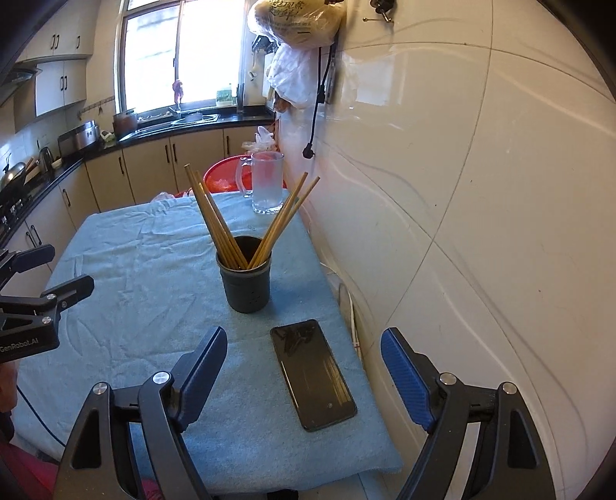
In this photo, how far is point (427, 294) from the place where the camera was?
1.123 feet

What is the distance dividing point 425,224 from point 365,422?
11.96 inches

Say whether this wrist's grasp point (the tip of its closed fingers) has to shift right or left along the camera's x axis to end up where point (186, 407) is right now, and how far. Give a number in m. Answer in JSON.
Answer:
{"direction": "left", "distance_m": 0.042}

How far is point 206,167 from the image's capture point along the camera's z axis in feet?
4.679

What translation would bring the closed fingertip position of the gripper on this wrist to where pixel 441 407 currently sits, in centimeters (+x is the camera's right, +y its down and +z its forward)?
(4.8, 1.3, -6.8)

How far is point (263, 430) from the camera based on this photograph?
24.4cm

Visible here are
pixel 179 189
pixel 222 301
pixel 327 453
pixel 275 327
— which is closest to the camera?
pixel 327 453

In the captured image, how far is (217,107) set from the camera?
1.561 meters

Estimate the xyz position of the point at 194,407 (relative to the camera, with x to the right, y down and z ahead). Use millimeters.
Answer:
(-41, 53, 70)

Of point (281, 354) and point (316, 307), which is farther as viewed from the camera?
point (316, 307)

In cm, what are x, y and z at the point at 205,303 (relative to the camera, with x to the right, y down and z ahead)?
(-16.9, 6.5, 38.0)

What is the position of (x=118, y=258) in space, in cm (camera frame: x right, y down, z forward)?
(-43.1, -1.9, 42.9)

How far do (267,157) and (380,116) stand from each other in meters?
0.300

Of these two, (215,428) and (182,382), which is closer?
(182,382)

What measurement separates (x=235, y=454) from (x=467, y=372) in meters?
0.333

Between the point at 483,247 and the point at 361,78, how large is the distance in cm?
43.1

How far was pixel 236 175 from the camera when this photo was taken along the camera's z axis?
55.9 cm

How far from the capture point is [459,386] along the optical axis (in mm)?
66

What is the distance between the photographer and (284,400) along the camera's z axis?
279 mm

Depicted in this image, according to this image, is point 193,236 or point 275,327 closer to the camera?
point 275,327

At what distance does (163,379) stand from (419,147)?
398 millimetres

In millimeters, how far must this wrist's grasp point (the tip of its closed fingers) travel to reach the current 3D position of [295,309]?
268

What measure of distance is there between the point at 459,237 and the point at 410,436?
0.421 metres

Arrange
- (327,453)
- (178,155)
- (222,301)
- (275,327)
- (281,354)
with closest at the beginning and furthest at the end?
1. (327,453)
2. (281,354)
3. (275,327)
4. (222,301)
5. (178,155)

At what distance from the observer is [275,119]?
129.4cm

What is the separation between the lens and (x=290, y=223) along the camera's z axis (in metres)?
0.572

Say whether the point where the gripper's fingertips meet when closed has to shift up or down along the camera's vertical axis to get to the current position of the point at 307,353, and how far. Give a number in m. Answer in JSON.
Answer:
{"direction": "down", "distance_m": 0.090}
